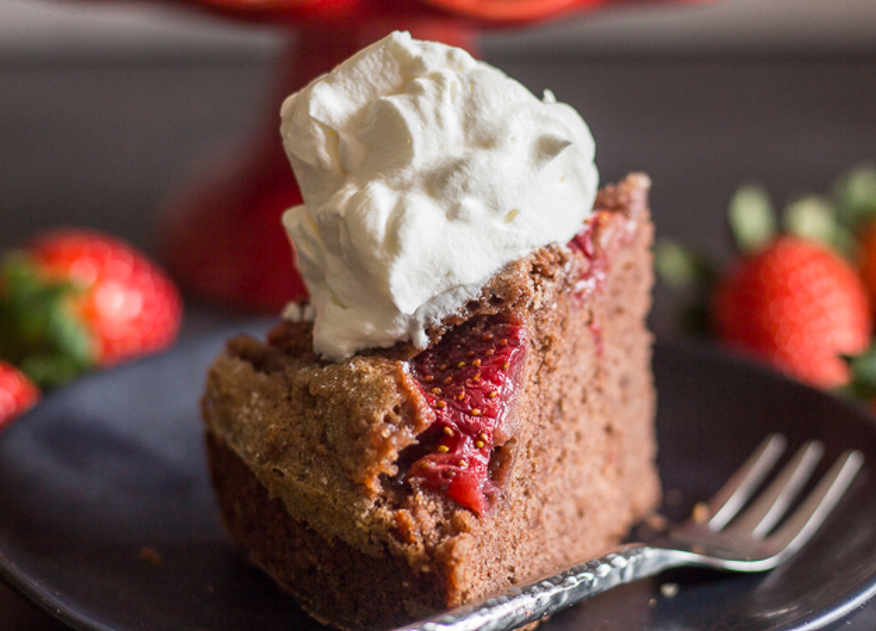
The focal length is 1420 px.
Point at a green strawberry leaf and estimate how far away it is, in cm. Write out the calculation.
Pixel: (751, 218)
Edge pixels: (750, 184), (753, 251)
Size in the image = √((753 - 750)² + (251 - 184)²) = 67 px
Real size ≈ 1.7 cm
Distance from the camera = focal length · real size / size in the image = 1420 · 1.7 / 67 = 36.0 cm
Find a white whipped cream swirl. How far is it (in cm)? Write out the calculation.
Pixel: (423, 187)
Edge pixels: (306, 282), (550, 94)
Size in the image = √((550 - 306)² + (282 - 94)²) = 308 px
Real size ≈ 4.8 cm
Distance from the camera = focal length · real size / size in the image = 1420 · 4.8 / 308 = 22.1 cm
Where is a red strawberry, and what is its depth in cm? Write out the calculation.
Pixel: (467, 407)
Edge pixels: (449, 495), (487, 319)
Size in the image = √((487 - 449)² + (495 - 319)²) = 180 px
Real size ≈ 2.7 cm
Distance from the camera = focal length · real size / size in the image = 1420 · 2.7 / 180 = 21.3 cm
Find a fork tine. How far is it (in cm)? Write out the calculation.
Pixel: (817, 504)
Edge pixels: (777, 551), (859, 452)
Size in the image = √((859 - 777)² + (551 - 452)²) = 129 px
Real size ≈ 2.3 cm
Distance from the camera = focal length · real size / size in the image = 1420 · 2.3 / 129 = 25.3 cm
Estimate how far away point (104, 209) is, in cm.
47.4
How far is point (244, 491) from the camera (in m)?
0.237
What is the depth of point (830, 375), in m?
0.332
